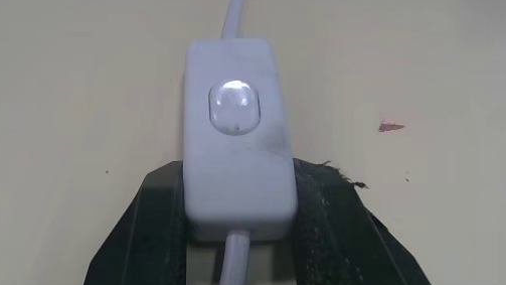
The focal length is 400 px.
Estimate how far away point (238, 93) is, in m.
0.09
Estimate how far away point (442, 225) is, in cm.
9.3
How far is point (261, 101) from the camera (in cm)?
8.8
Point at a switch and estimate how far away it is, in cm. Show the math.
Location: (237, 130)
Edge pixels: (209, 109), (259, 106)
Apparent size = sqrt((259 - 209)**2 + (109 - 106)**2) = 50 px
Physical size ~ 1.1 cm
Depth = focal length * physical size / apparent size = 400 * 1.1 / 50 = 8.8 cm
